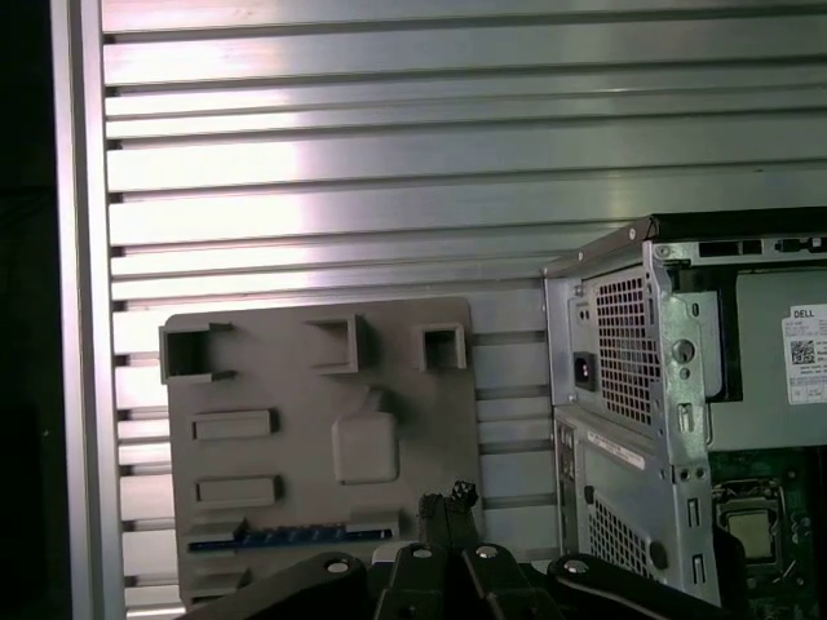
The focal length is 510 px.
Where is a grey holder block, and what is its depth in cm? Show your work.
Position in the image: (437, 342)
Edges: (414, 349), (465, 345)
Size in pixels = √((465 - 414)² + (349 - 345)²) = 51 px
Real size ≈ 3.3 cm
Distance = focal length · real size / size in pixels = 510 · 3.3 / 51 = 33.0 cm
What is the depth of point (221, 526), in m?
0.350
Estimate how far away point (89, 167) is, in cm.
37.3
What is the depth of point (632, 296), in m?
0.261
